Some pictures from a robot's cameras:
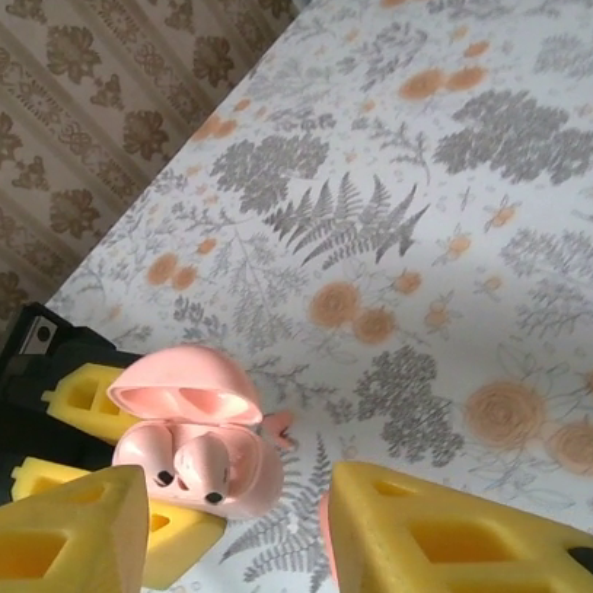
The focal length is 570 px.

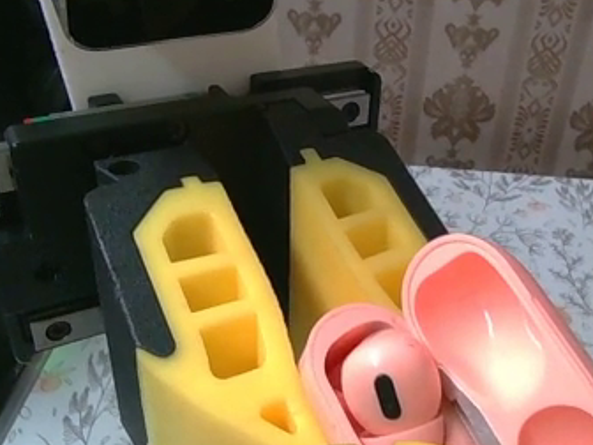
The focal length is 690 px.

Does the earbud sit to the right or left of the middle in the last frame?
Right
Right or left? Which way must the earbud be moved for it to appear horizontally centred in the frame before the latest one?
Right
